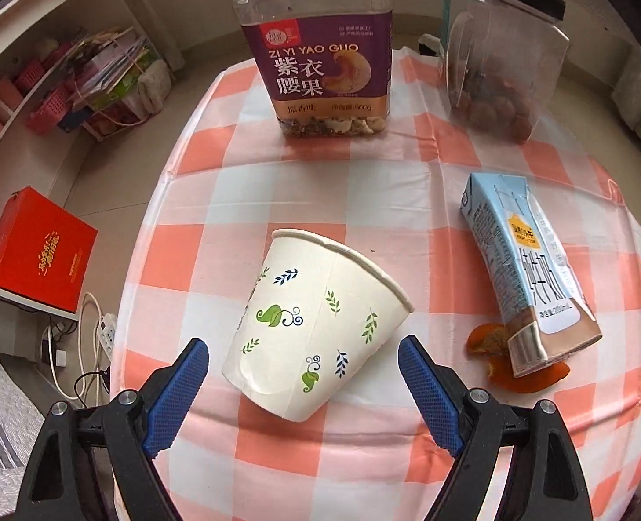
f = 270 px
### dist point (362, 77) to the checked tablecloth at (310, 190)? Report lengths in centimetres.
about 9.2 cm

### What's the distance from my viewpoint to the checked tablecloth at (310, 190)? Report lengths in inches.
about 7.7 in

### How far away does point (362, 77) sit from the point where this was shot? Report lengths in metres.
about 0.150 m

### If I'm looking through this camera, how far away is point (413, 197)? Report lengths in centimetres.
about 18.1 cm

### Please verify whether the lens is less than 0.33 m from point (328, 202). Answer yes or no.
yes

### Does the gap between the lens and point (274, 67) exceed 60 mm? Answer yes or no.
yes

